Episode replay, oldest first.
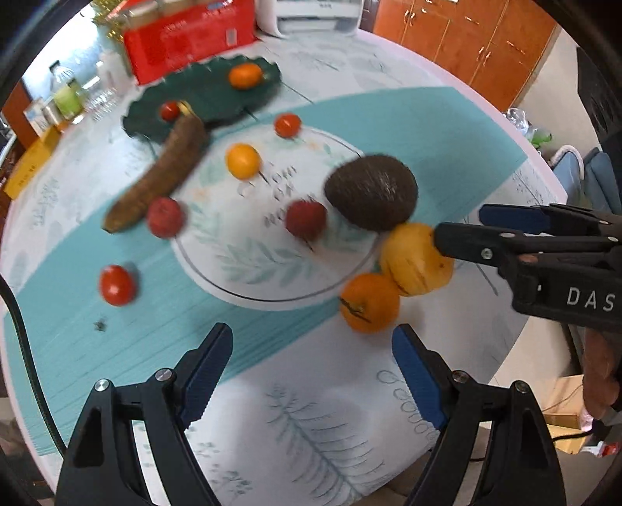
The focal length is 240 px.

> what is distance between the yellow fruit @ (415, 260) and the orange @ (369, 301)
39 mm.
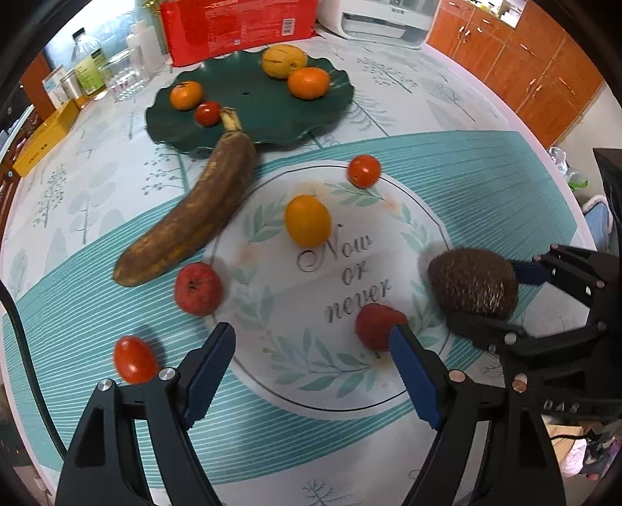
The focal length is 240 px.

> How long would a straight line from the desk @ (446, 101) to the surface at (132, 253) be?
453 mm.
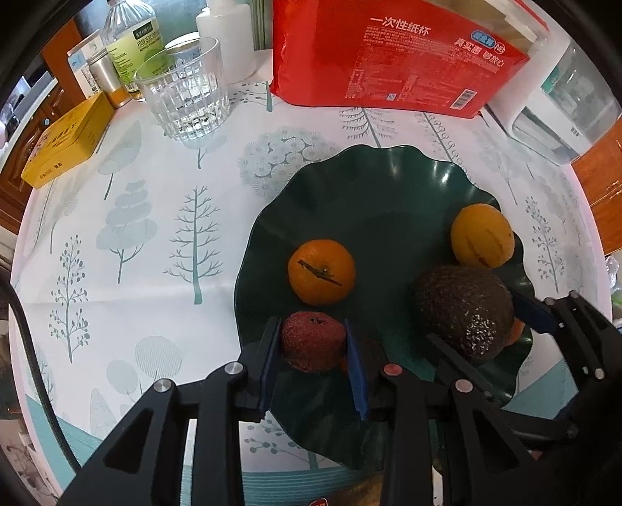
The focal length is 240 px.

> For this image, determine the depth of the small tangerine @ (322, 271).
126 mm.
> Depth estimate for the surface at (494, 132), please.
235 mm.
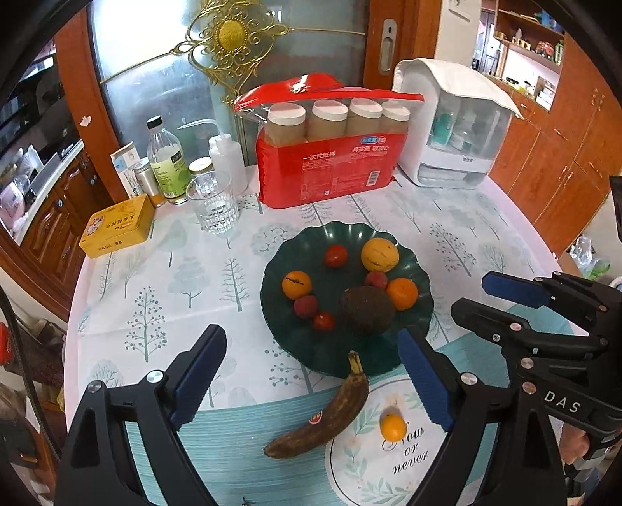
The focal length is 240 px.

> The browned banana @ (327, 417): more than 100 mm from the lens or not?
Yes.
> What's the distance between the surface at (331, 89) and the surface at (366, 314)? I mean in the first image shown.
320 mm.
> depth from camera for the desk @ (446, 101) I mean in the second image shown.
275 mm.
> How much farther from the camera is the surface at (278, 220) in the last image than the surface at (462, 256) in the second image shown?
292 mm.
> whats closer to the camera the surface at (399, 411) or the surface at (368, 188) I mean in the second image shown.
The surface at (399, 411).
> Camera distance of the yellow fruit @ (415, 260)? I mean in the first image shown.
139 mm.
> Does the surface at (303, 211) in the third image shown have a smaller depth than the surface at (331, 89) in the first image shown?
Yes.
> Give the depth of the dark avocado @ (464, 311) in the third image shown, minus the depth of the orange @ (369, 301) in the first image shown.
-36 mm.
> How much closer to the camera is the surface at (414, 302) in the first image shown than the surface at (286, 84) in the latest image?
97 mm.
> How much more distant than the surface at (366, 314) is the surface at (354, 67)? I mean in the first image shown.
189 mm.
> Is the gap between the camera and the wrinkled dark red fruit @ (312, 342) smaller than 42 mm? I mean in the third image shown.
No.
